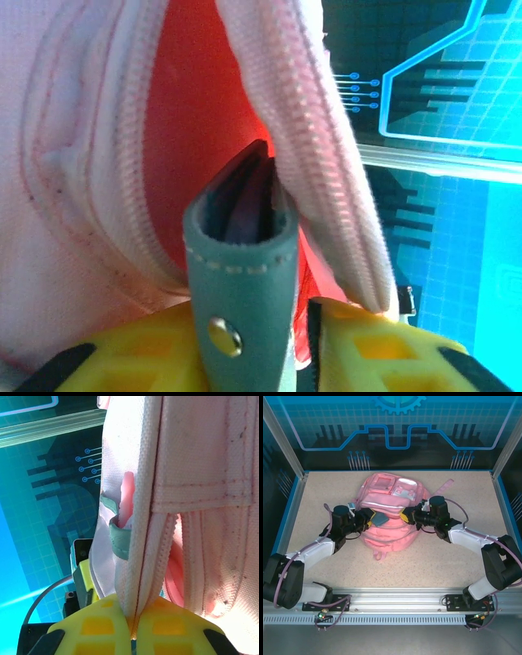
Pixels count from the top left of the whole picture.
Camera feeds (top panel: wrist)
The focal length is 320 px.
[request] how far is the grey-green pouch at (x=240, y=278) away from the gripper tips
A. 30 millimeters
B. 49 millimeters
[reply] B.
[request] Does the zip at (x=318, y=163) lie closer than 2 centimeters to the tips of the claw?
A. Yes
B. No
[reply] B.
